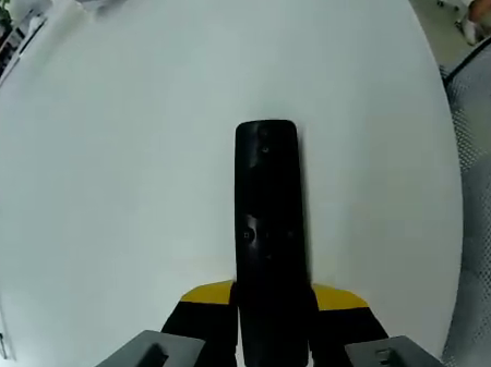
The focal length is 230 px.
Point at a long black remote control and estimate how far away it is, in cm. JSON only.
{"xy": [273, 289], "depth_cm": 10.1}
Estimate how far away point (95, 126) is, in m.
0.163
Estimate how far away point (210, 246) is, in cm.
13.4
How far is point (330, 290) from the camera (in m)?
0.090
